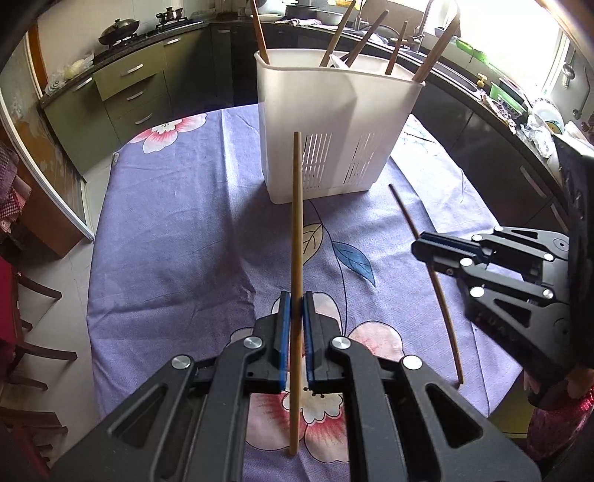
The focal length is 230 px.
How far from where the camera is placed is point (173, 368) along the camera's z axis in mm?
61

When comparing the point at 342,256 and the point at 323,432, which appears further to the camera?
the point at 342,256

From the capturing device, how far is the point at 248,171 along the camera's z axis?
0.911ft

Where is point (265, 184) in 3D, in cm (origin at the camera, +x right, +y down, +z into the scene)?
(-3.6, -7.1, 26.9)

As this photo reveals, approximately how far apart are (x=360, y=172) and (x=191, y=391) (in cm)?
24.6

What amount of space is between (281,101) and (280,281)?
0.155 meters

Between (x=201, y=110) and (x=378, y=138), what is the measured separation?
1.887 metres

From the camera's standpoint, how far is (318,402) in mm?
161

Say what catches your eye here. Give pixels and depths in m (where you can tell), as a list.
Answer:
- light wooden chopstick [296, 230]
- wok [118, 29]
- darker chopstick [441, 303]
- white slotted utensil holder [334, 122]: 0.168 m

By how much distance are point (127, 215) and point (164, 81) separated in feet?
5.159

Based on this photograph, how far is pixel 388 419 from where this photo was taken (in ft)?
0.142

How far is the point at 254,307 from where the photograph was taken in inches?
7.75

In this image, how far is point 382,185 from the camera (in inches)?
11.32

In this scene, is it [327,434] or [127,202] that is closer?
[327,434]

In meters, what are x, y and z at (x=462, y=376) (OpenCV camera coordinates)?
(0.183, 0.147, 0.167)

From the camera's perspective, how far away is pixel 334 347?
0.248ft

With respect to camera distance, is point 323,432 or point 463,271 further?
point 323,432

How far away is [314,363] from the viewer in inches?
2.85
